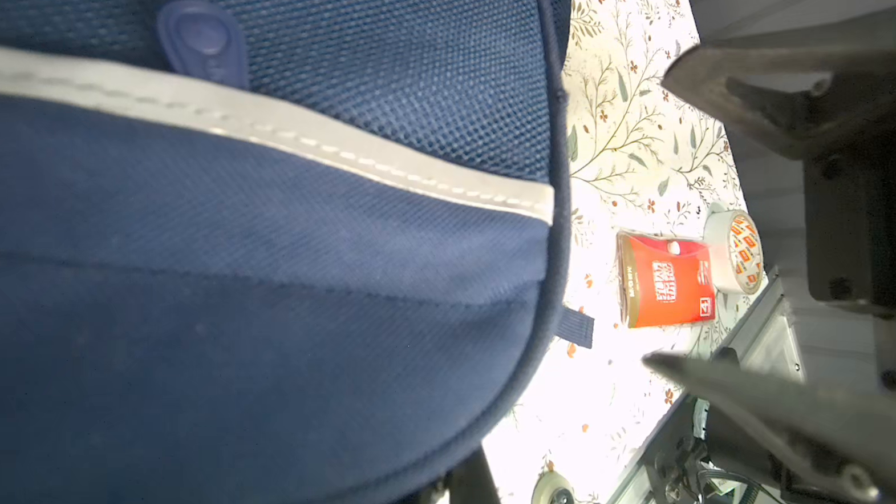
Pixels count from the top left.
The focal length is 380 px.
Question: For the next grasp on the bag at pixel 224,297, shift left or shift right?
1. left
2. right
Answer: 1

